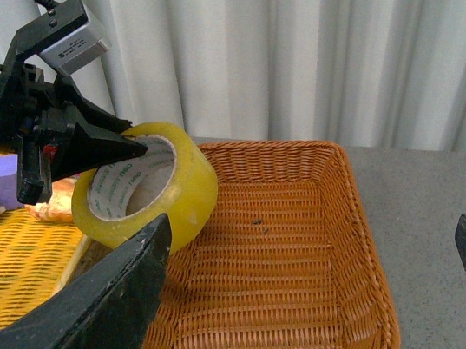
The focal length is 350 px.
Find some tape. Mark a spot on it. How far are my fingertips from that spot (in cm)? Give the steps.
Where the fingertips would meet: at (305, 222), depth ≈ 10.0 cm
Tape: at (120, 196), depth ≈ 32.3 cm
Forward = object depth − fingertip depth = 32.3 − 10.0 = 22.3 cm
Right of the fingertips ≈ -15.6 cm
Down from the fingertips ≈ 2.6 cm
Straight-line distance = √(forward² + right² + down²) = √(22.3² + (-15.6)² + 2.6²) = 27.3 cm
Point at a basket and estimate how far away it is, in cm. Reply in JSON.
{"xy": [282, 271], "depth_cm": 40.4}
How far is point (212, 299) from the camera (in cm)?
37.1
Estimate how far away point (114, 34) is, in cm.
60.1
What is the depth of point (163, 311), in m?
0.337
